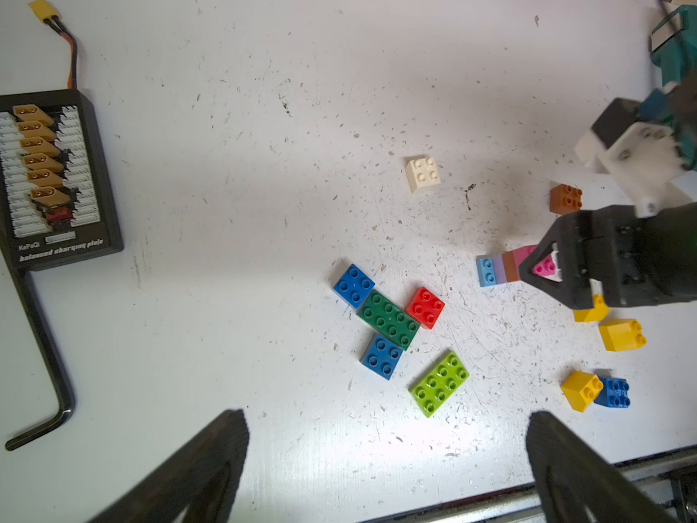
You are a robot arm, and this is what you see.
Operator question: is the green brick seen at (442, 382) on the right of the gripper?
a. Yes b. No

a.

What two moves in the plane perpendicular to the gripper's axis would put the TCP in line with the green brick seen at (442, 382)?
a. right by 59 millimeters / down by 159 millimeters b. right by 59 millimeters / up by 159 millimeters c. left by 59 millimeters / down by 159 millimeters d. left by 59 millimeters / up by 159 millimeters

a.

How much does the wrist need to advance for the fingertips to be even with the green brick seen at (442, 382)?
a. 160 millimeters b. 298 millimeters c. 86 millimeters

a.

